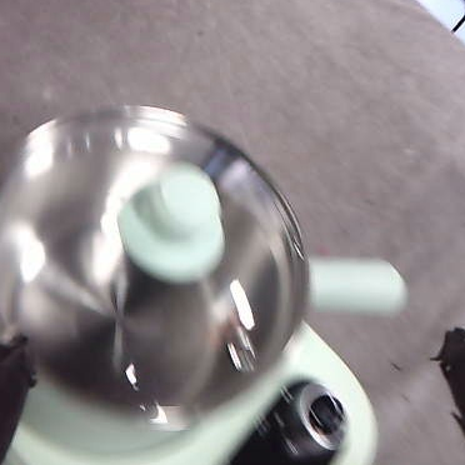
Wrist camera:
**Question:** If you want to line up with the lid at pixel [143, 264], is it a left or a right move?
**Answer:** Left

**Question:** How much further along its pointing direction must the tool tip go to reach the level of the lid at pixel [143, 264]? Give it in centimeters.
**Answer:** ~11.8 cm

**Question:** How far ahead of the fingertips, in the direction they point, is the mint knob at pixel [171, 224]? Give it in centimeters.
**Answer:** ~11.6 cm

**Question:** Is the gripper currently to the right of the mint knob at pixel [171, 224], so that it must move left?
**Answer:** Yes

